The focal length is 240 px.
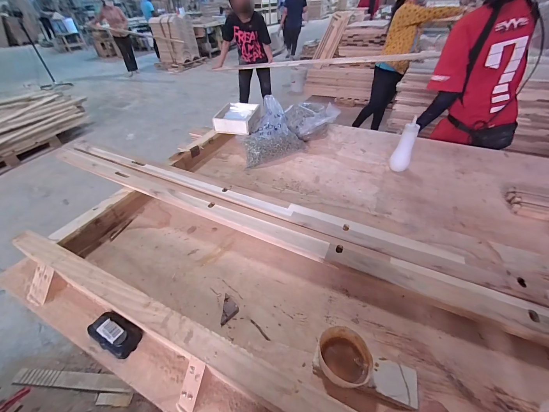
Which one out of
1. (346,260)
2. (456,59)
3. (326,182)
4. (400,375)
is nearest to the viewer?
(400,375)

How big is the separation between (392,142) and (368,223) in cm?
51.6

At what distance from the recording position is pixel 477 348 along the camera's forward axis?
17.40 inches

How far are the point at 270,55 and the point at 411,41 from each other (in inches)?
48.02

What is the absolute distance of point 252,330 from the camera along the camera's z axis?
481mm

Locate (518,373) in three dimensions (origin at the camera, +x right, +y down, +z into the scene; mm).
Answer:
(417, 286, 407)

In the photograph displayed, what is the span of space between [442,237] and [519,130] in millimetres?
1773

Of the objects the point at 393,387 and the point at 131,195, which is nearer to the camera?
the point at 393,387

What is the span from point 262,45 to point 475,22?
1776 millimetres

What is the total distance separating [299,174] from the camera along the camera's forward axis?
0.858 m

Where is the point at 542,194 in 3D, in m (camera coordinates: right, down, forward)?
(0.753, -0.033, 0.669)

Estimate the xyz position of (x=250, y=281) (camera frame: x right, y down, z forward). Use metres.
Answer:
(-0.055, 0.178, 0.557)

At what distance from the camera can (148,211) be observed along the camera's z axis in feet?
2.440

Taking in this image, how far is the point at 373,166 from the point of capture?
89.4 cm

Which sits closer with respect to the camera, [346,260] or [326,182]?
[346,260]

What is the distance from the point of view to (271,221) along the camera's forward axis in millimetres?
599

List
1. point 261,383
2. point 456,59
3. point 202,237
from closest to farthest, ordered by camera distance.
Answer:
point 261,383
point 202,237
point 456,59

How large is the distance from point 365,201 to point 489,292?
1.193ft

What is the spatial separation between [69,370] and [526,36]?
2.469 metres

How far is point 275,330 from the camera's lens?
47.8cm

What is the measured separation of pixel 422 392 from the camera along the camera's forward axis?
0.394 metres

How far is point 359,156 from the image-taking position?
37.26 inches

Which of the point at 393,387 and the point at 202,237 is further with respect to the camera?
the point at 202,237
